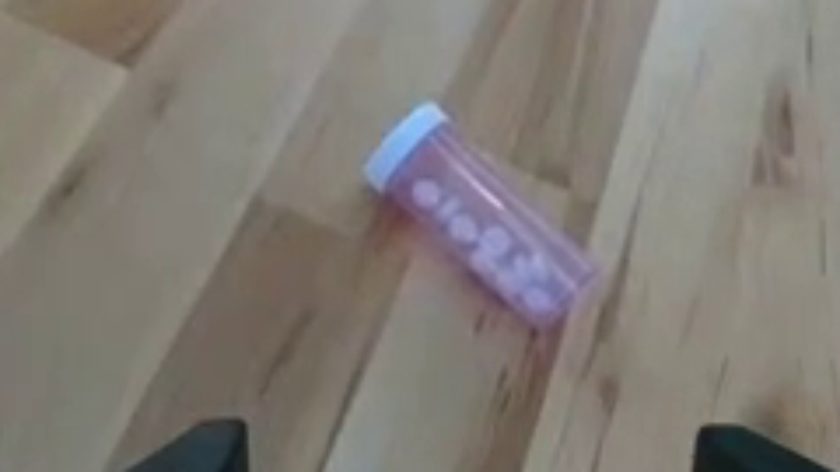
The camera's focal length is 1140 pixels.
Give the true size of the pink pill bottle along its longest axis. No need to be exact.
6 centimetres.
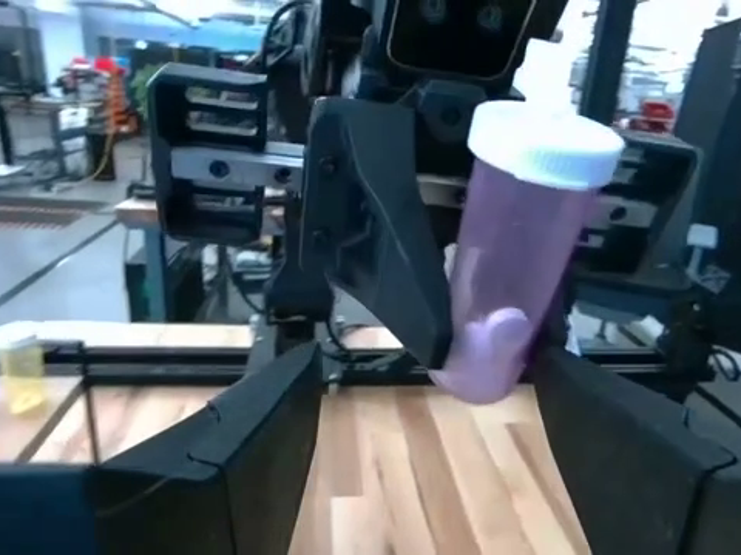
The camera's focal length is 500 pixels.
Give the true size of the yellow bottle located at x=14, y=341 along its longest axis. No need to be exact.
7 centimetres.
